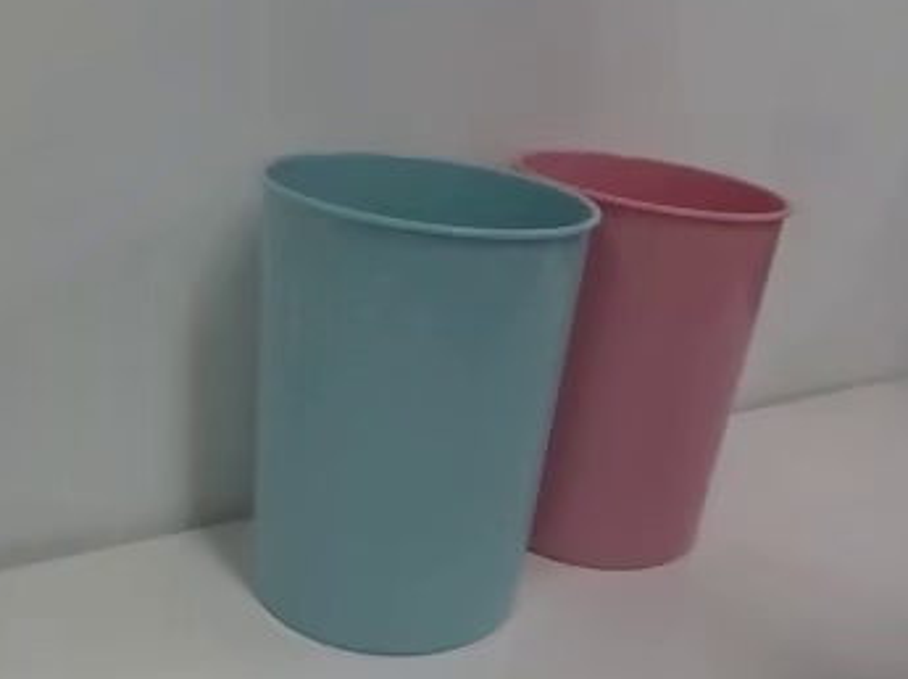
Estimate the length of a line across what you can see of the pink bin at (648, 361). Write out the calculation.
Physical size ≈ 25.4 cm
Edge pixels: (652, 161), (652, 564)
Size in the image = 564 − 161 = 403 px
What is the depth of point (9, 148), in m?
0.47
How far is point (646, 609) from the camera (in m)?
0.58
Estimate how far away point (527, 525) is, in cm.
53.9
